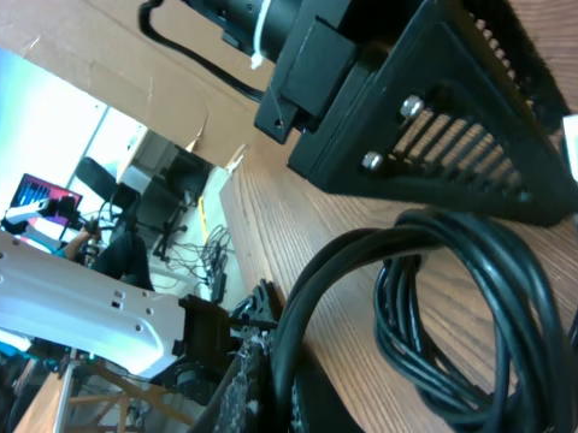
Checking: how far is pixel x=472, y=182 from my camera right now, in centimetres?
The depth is 12.2 centimetres.
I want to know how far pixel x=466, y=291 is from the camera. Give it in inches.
The camera is 13.0 inches from pixel x=466, y=291.
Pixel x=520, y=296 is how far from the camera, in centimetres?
About 10.9 centimetres.
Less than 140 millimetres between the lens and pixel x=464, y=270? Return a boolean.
false
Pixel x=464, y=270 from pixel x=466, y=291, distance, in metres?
~0.021 metres
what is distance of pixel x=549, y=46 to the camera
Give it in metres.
Its depth is about 0.366 metres.
